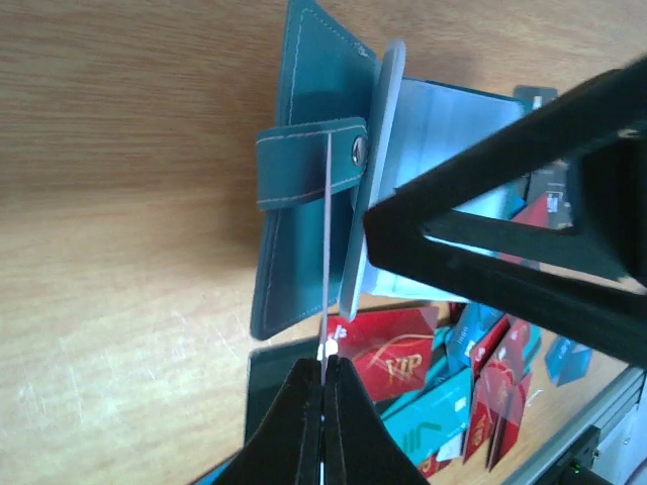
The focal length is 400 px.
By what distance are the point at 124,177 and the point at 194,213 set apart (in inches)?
1.02

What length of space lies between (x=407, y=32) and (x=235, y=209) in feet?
0.38

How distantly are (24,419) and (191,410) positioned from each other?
55mm

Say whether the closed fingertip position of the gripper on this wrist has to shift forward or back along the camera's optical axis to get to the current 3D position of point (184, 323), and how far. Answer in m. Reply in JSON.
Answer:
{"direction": "forward", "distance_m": 0.053}

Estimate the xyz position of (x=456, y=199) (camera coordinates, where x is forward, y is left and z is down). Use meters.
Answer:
(0.088, -0.030, -0.009)

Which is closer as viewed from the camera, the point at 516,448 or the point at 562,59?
the point at 562,59

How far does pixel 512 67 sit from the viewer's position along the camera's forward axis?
0.23 m

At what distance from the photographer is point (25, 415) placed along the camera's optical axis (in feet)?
0.41

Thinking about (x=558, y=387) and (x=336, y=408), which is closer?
(x=336, y=408)

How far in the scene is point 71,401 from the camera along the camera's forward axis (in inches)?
5.14

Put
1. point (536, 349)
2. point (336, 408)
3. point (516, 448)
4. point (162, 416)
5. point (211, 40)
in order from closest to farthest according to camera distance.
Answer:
point (336, 408)
point (211, 40)
point (162, 416)
point (536, 349)
point (516, 448)

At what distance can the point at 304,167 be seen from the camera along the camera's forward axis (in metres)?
0.10

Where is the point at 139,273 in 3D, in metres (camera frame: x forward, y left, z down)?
(0.134, 0.062, 0.011)

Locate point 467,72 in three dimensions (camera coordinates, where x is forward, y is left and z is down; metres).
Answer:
(0.212, -0.080, -0.090)

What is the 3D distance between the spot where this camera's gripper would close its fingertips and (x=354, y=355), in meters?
0.11

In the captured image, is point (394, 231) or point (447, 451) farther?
point (447, 451)

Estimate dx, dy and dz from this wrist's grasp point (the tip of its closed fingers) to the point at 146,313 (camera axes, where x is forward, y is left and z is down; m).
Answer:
(0.044, 0.062, -0.008)

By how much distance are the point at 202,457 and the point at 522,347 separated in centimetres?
26.0

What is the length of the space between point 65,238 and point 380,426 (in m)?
0.11

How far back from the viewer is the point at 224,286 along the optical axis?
0.508ft

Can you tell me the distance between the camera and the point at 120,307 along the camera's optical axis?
0.13 meters

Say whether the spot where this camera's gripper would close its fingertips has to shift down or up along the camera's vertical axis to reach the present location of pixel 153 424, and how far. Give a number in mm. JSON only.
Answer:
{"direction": "down", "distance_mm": 37}

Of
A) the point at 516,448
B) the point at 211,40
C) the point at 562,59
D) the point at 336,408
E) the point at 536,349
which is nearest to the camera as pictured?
the point at 336,408

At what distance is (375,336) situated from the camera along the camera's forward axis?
21.1cm

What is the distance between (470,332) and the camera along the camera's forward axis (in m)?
0.26

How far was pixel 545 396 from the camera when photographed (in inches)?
15.80

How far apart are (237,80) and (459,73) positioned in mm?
129
